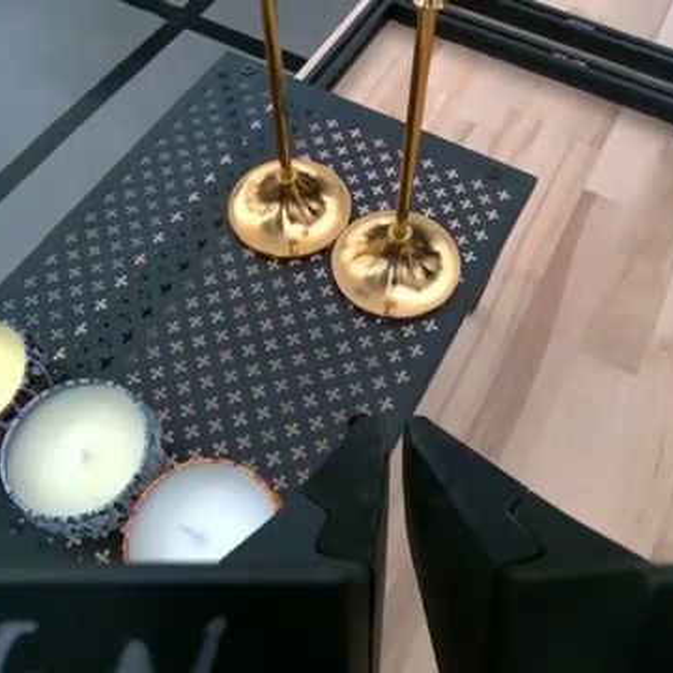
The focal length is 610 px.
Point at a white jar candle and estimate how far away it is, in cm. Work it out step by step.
Location: (83, 451)
Endpoints: (32, 520), (128, 393)
Size in pixels = sqrt((128 - 32)^2 + (520 - 393)^2) = 159 px
Real size ≈ 5.8 cm
Depth = focal length * real size / size in pixels = 610 * 5.8 / 159 = 22.3 cm
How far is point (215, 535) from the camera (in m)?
0.223
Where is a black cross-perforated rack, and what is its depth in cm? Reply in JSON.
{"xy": [219, 328], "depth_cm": 30.5}
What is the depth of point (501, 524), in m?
0.065
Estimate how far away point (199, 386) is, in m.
0.290
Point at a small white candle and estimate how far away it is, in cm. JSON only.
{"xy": [208, 503], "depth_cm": 22.9}
